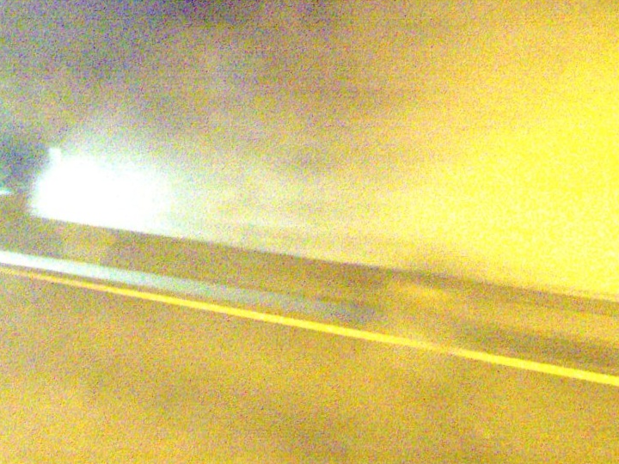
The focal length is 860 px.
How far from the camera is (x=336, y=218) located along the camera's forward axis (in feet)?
28.7

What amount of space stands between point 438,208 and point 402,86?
1.22 meters

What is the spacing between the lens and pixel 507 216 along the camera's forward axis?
24.2 feet

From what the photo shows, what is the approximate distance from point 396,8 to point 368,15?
358mm

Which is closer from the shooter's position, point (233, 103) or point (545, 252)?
point (545, 252)

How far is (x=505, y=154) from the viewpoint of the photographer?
7416 mm

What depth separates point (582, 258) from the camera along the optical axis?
6.89 m

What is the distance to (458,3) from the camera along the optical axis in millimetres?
7588

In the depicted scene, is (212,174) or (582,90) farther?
(212,174)

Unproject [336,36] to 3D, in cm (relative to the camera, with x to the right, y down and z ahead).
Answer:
(28, -196, 870)

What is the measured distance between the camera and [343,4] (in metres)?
8.54

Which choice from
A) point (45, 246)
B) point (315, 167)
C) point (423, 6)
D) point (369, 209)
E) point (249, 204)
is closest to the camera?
point (423, 6)

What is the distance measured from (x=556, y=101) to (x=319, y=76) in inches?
107

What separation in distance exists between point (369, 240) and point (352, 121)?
3.88 feet

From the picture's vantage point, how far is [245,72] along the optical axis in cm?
973

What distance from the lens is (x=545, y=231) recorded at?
709cm

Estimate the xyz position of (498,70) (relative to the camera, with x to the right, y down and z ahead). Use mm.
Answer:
(1650, -1381, 7452)

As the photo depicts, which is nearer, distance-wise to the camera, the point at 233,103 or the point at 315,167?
the point at 315,167

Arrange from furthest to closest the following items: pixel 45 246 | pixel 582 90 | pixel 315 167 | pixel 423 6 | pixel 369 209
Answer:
pixel 45 246, pixel 315 167, pixel 369 209, pixel 423 6, pixel 582 90

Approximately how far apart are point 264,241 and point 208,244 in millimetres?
841

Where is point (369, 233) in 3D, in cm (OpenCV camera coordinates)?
(58, 0, 844)

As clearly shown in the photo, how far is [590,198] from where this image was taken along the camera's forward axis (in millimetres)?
6873

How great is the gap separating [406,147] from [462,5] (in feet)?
4.61
